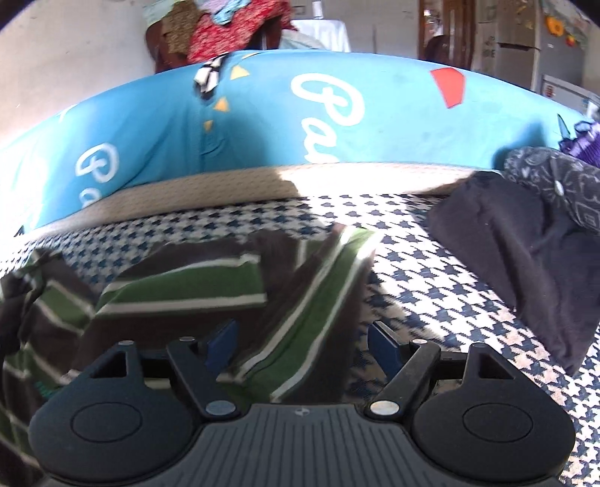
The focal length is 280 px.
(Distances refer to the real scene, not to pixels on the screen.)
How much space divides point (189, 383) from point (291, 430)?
3.1 centimetres

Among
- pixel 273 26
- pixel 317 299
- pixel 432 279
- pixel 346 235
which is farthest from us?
pixel 273 26

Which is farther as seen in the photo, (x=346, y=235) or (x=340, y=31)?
(x=340, y=31)

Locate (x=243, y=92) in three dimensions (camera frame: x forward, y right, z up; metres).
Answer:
(0.281, -0.068, 0.198)

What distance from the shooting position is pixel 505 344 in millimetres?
172

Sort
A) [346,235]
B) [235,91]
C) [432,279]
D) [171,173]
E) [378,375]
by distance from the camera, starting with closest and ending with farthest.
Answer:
[378,375] < [432,279] < [346,235] < [235,91] < [171,173]

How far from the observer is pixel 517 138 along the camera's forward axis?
30.5 cm

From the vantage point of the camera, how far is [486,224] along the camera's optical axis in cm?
23.6

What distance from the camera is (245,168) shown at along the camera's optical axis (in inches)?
12.37

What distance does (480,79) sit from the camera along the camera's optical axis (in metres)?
0.280

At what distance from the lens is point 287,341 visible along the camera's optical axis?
0.179 metres

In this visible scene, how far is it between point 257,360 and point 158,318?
0.236 ft

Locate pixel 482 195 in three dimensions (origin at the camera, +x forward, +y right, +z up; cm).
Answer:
(25.6, 19.9, 7.1)

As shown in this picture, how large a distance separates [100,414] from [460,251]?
273mm

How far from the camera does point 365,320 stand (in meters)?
0.200

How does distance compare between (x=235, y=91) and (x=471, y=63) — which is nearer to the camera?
(x=235, y=91)

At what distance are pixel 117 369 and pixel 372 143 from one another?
33.5cm

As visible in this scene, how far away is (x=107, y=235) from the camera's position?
292mm

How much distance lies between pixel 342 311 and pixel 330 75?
0.271 metres

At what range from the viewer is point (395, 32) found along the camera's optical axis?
2.596 m

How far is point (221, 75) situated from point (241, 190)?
0.148 meters

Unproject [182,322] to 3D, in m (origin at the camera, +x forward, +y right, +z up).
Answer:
(0.171, -0.079, -0.041)

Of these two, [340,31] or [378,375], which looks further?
[340,31]
